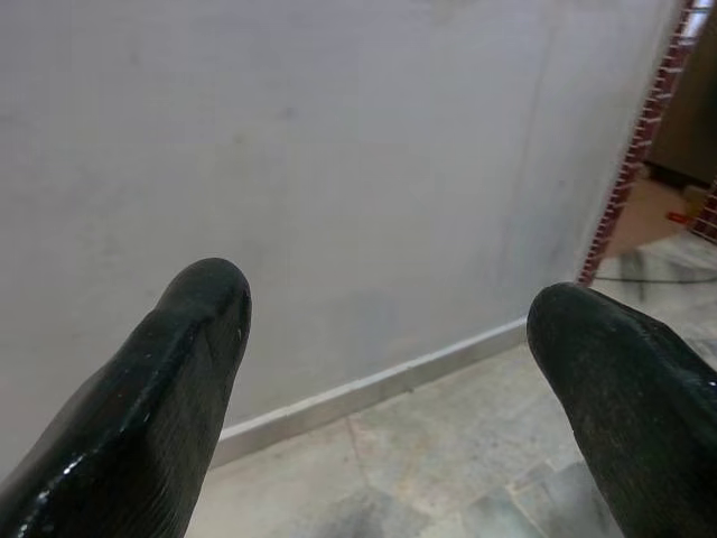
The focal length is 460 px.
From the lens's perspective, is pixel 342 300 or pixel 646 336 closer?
pixel 646 336

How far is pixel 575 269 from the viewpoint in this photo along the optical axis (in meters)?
1.192

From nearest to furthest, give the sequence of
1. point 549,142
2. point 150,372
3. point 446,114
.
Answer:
1. point 150,372
2. point 446,114
3. point 549,142

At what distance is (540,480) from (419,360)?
0.350m

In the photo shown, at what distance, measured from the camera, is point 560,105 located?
0.866 meters

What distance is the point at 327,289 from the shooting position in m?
0.829

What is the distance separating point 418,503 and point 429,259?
1.569ft

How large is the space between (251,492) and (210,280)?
0.924m

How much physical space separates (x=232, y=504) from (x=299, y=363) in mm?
293

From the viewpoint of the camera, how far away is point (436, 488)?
0.910 meters

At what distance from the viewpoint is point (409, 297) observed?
94.2 cm

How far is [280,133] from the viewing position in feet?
2.085

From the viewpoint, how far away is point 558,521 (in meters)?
0.866

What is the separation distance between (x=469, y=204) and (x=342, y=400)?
49.9 cm

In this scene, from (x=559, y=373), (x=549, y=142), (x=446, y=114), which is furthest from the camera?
(x=549, y=142)

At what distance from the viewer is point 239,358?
97 mm

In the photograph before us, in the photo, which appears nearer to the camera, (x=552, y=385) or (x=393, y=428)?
(x=552, y=385)

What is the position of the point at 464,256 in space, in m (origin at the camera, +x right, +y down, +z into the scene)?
(0.220, -0.028, 0.952)

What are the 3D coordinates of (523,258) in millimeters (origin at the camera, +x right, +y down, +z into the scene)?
(384, -26, 1061)

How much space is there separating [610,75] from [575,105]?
0.300 ft

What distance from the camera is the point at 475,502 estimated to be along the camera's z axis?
891 millimetres

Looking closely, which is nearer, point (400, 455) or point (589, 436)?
point (589, 436)

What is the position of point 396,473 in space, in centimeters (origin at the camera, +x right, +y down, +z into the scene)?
(7.5, 41.9, 93.2)
